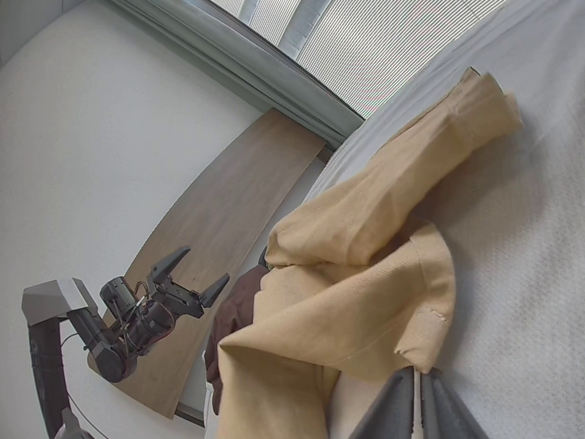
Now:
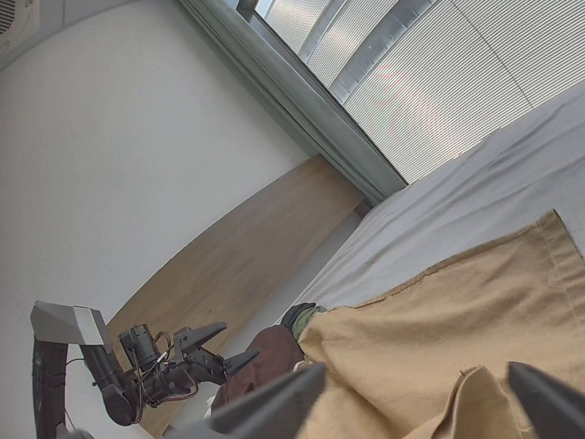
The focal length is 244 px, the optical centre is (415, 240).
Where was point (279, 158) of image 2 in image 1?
[234, 121]
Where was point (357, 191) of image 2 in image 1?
[317, 137]
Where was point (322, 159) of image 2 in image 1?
[276, 112]
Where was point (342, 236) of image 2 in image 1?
[310, 184]
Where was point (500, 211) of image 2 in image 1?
[434, 94]
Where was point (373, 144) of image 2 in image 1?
[326, 87]
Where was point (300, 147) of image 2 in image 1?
[252, 105]
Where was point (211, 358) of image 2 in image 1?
[186, 293]
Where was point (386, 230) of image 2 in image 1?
[345, 159]
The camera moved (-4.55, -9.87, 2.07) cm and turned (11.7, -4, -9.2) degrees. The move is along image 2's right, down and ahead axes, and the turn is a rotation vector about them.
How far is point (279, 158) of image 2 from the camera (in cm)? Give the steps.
Same point in image 1: (234, 121)
Lens distortion: too large to triangulate
Depth ≈ 122.2 cm
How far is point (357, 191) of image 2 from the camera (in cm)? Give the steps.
Same point in image 1: (317, 137)
Lens distortion: too large to triangulate
Depth ≈ 139.2 cm
